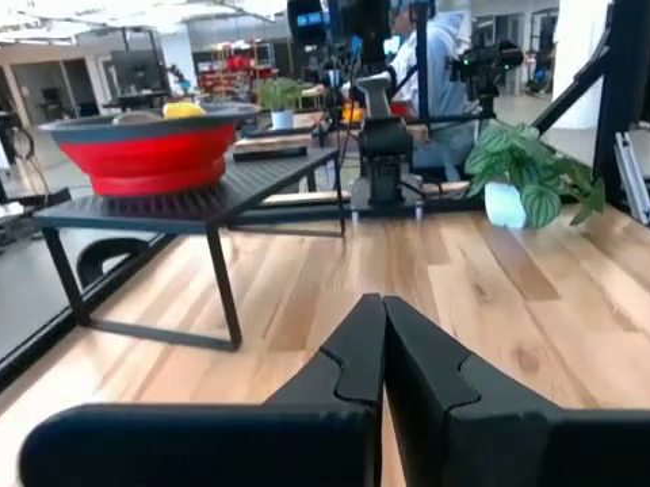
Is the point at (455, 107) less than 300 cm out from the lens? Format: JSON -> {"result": true}
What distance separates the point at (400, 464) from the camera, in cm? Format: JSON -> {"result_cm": 28.7}
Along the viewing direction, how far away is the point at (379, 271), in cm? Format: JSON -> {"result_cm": 56.8}
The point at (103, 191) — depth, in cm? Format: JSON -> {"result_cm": 46.6}
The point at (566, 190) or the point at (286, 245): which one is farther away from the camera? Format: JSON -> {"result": "point at (286, 245)"}
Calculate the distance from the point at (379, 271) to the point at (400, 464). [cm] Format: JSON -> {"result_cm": 30.2}
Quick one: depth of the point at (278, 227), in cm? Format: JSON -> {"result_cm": 77.1}
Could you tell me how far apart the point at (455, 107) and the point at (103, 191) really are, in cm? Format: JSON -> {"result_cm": 184.1}
